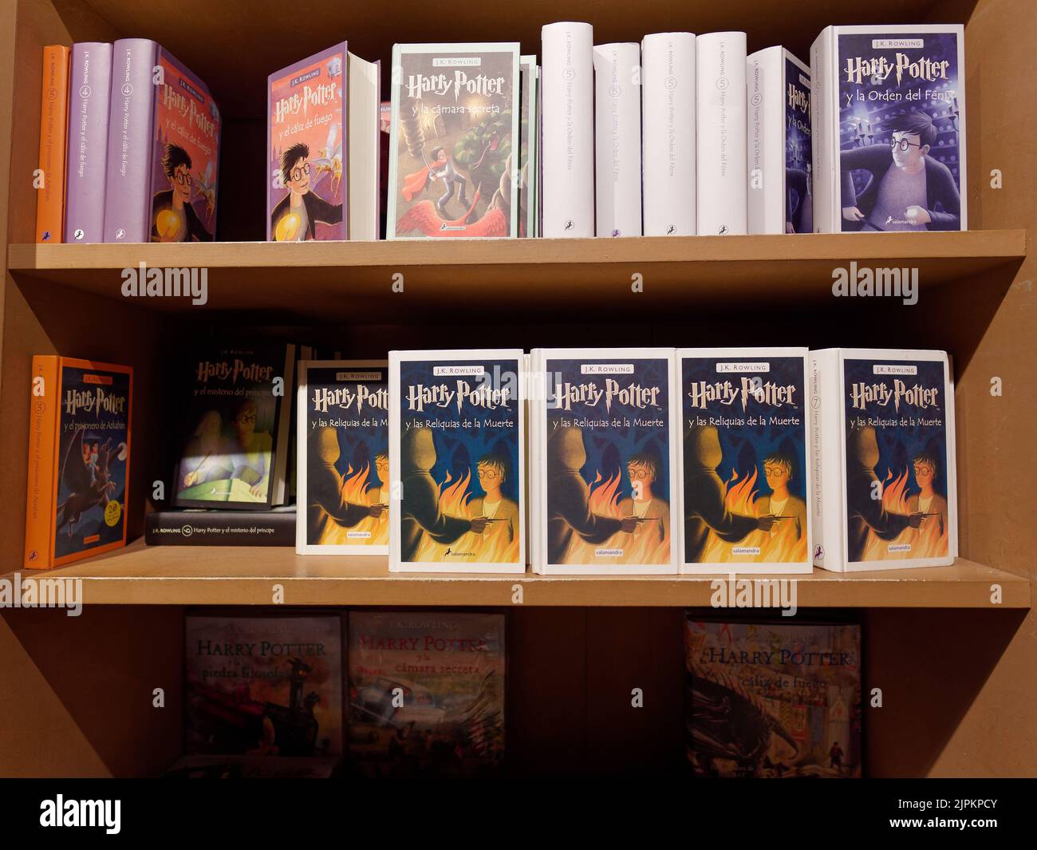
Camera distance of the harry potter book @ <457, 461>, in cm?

78.0 centimeters

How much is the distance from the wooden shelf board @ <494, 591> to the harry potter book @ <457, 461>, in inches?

5.4 inches

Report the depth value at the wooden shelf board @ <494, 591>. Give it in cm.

73.2 centimeters

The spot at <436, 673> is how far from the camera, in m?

0.999 meters

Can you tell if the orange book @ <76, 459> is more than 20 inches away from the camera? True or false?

true

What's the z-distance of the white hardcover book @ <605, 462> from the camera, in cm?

76.7 centimeters

